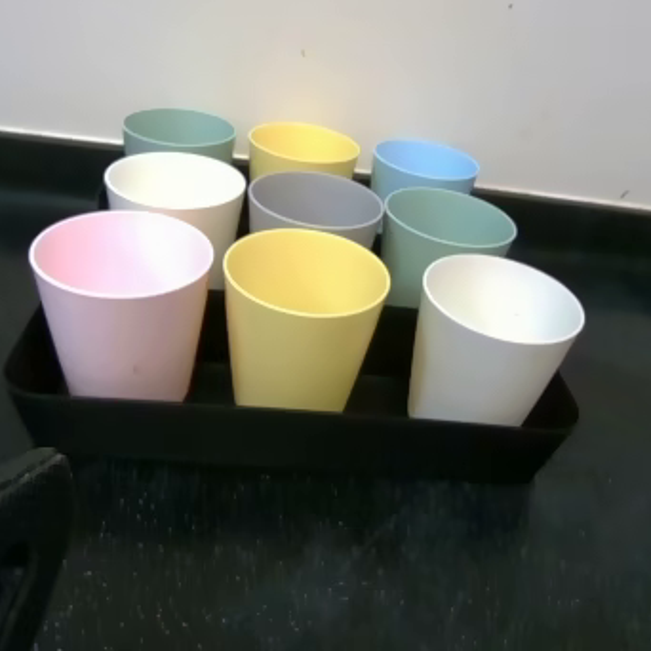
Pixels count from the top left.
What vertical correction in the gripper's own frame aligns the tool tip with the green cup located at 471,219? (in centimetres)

4.5 down

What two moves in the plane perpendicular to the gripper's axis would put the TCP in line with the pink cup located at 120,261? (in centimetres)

11.4 left, 3.6 down

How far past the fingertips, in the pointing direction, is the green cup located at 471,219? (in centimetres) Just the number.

29.4

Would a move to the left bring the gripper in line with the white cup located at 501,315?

nope

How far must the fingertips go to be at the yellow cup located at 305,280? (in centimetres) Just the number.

21.3

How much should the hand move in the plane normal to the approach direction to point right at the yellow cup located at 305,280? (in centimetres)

2.7 left, 4.8 down

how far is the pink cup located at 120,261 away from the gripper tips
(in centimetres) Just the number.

22.8

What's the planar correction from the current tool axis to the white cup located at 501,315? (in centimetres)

7.0 right, 6.4 down

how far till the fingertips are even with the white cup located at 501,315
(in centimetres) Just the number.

20.5

